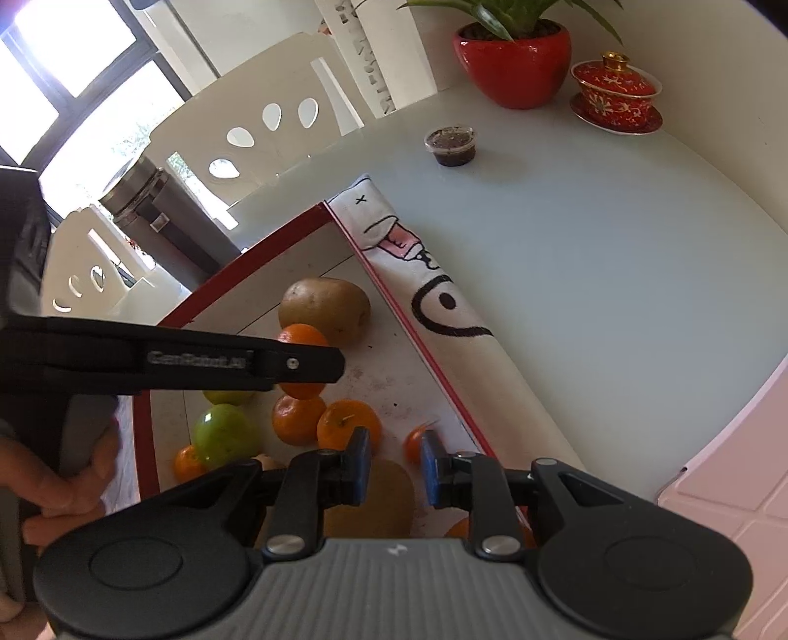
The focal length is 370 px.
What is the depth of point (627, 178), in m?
0.289
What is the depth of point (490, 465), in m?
0.091
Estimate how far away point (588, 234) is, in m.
0.274
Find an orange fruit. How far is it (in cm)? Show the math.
Position in the image: (345, 414)
Opposite edges: (318, 422), (381, 427)
Apparent span = sqrt((381 - 318)^2 + (427 - 422)^2) = 63 px
Physical span ≈ 3.8 cm
Distance = focal length * physical span / apparent span = 370 * 3.8 / 63 = 22.3 cm
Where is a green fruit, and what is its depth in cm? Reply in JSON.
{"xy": [225, 436], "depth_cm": 22.1}
